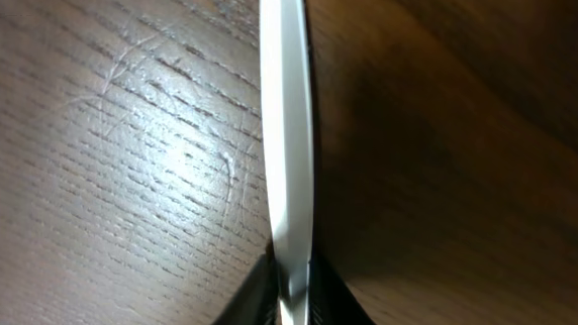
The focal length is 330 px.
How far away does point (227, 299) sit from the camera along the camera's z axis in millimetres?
109

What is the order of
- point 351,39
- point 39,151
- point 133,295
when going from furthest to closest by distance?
point 133,295 → point 39,151 → point 351,39

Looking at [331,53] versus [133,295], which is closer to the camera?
[331,53]

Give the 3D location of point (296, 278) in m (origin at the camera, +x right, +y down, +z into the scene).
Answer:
(0.002, 0.033, 0.095)

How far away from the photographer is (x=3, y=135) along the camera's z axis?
0.288ft

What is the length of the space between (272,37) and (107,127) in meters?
0.049

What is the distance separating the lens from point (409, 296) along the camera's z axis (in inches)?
3.92

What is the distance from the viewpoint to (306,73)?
7.0 centimetres

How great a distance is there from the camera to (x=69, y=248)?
0.106 m

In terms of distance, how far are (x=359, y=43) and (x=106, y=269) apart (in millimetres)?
105

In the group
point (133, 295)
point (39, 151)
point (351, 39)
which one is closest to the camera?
point (351, 39)

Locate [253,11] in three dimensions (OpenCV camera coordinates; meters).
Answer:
(-0.007, -0.031, 0.067)

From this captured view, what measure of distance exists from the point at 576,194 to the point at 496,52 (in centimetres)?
4.2

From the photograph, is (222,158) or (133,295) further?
(133,295)

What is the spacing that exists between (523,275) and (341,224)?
0.177 ft

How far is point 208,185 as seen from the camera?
0.291ft

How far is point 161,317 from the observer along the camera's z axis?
11.7cm

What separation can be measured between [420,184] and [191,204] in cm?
6.1

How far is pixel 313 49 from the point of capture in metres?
0.069

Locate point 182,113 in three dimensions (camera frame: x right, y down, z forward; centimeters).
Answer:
(-2.6, -1.2, 8.0)

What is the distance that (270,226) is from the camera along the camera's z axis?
9.3cm

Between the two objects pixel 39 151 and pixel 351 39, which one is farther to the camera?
pixel 39 151

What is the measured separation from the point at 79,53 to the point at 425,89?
0.079m
